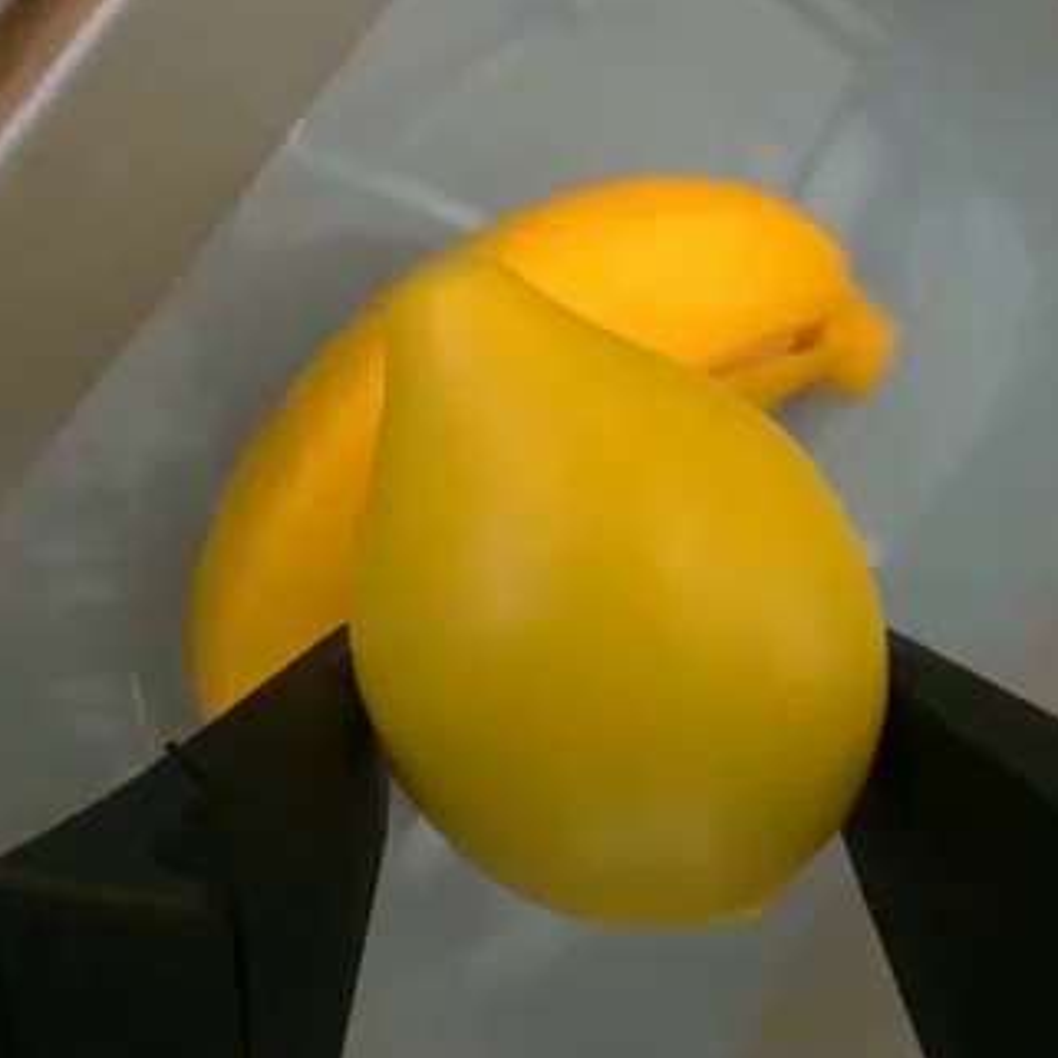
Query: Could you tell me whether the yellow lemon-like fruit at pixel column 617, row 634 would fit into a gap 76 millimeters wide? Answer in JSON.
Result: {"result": true}
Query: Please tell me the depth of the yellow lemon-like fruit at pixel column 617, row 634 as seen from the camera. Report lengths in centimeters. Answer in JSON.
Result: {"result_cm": 7.3}
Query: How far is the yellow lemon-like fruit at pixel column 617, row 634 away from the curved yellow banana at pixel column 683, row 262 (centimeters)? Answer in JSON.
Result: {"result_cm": 5.2}
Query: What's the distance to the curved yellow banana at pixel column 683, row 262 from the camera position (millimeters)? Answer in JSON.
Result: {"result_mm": 111}
